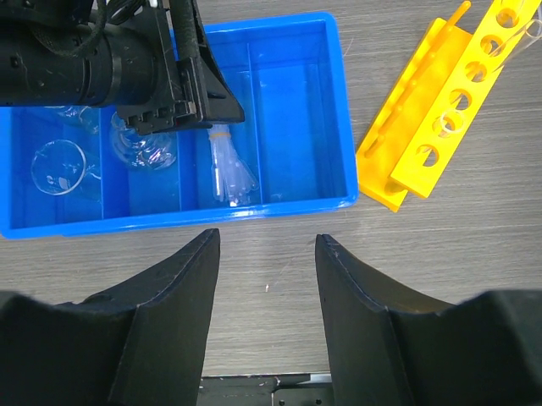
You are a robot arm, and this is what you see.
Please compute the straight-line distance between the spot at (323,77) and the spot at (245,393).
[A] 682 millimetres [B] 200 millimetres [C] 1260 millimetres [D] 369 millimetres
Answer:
D
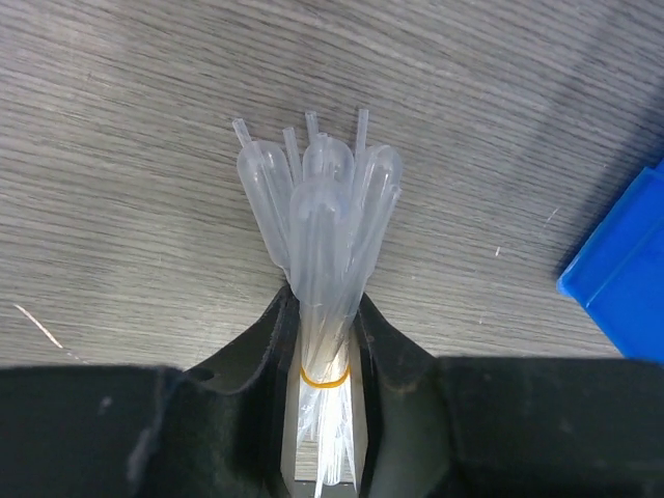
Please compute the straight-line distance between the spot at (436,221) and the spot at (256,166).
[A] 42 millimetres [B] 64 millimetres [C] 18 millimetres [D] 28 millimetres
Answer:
B
